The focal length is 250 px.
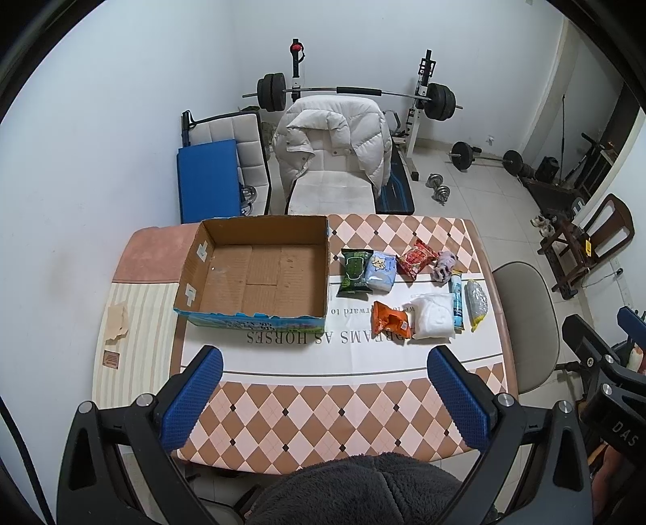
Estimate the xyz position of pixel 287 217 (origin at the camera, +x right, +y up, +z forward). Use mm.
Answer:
(-84, 134, 574)

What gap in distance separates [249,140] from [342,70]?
1258 millimetres

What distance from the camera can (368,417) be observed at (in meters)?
0.453

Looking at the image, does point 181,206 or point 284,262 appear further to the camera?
point 181,206

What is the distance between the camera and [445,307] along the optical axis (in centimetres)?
51.8

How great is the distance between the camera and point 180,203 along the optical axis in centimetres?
101.6

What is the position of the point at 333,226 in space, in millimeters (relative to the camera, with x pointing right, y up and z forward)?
(29, 135, 690)

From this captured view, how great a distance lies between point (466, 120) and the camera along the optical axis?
180.6cm

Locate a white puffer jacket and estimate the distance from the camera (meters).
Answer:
(335, 137), 1.089 meters

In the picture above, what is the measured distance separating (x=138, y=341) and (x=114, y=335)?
0.329 ft

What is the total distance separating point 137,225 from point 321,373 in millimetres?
828

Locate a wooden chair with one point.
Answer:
[590, 246]

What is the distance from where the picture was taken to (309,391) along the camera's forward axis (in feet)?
1.583

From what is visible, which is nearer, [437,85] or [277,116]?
[437,85]

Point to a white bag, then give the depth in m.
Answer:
(432,317), 0.508 m

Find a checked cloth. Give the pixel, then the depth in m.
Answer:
(323, 420), 0.451 m

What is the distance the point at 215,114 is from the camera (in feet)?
4.018

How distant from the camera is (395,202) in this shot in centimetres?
157.9

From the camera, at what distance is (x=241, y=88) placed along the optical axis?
1.524 m

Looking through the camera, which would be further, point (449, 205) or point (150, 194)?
point (449, 205)

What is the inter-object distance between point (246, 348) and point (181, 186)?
2.878 ft

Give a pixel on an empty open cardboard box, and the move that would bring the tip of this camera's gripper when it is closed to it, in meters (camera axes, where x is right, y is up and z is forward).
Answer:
[263, 279], offset (-0.149, 0.023, 0.474)

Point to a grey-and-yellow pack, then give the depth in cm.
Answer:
[477, 301], 54.6 cm
